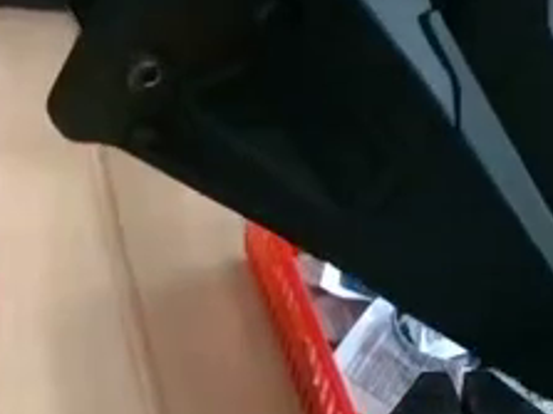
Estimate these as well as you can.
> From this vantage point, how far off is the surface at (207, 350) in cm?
33.1 cm
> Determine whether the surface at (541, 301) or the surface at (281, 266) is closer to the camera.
the surface at (541, 301)
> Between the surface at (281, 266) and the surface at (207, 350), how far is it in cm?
4.8 cm
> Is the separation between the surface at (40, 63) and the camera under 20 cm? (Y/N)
N
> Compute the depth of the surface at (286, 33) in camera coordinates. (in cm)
11.2 cm
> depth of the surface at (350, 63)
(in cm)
10.3 cm
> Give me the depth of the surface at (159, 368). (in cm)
31.9 cm
